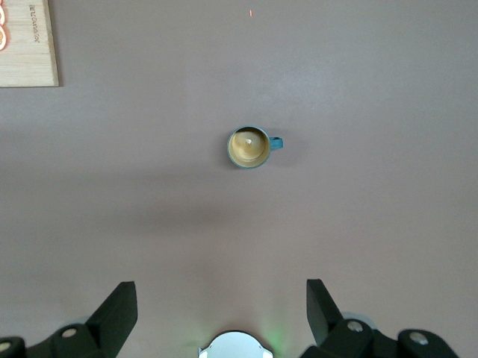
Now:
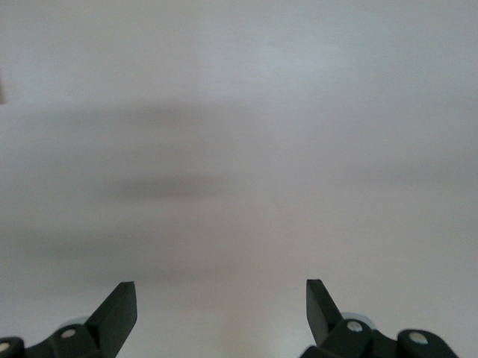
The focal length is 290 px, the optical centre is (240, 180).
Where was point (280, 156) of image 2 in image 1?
[241, 119]
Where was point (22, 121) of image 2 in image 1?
[75, 96]
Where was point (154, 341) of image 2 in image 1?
[153, 264]
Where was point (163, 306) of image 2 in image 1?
[161, 234]
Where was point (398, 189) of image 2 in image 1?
[328, 142]
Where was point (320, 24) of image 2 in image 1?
[262, 29]
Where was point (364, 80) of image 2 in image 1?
[295, 65]
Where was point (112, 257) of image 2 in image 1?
[126, 193]
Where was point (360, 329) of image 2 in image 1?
on the gripper
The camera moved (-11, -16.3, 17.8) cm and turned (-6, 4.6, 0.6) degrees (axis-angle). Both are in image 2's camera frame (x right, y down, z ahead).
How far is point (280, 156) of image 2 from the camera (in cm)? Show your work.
In image 1: (241, 119)
Lens distortion: small
With the camera's turn undone = (241, 119) rotated by (6, -4.6, -0.6) degrees = (217, 86)
Parallax in y = 86 - 156 = -70 px
Pixels from centre = 86 - 180 = -94 px
Depth = (focal length * move down - pixels from centre * move ahead) / parallax = (290 * (-16.3) - (-94) * 17.8) / (-70) = (-4727 - (-1673.2)) / (-70) = -3053.8 / (-70) = 43.6 cm
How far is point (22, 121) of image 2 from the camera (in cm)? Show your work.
In image 1: (75, 96)
Lens distortion: small
With the camera's turn undone = (75, 96) rotated by (6, -4.6, -0.6) degrees = (34, 58)
Parallax in y = 58 - 121 = -63 px
Pixels from centre = 58 - 180 = -122 px
Depth = (focal length * move down - pixels from centre * move ahead) / parallax = (290 * (-16.3) - (-122) * 17.8) / (-63) = (-4727 - (-2171.6)) / (-63) = -2555.4 / (-63) = 40.6 cm
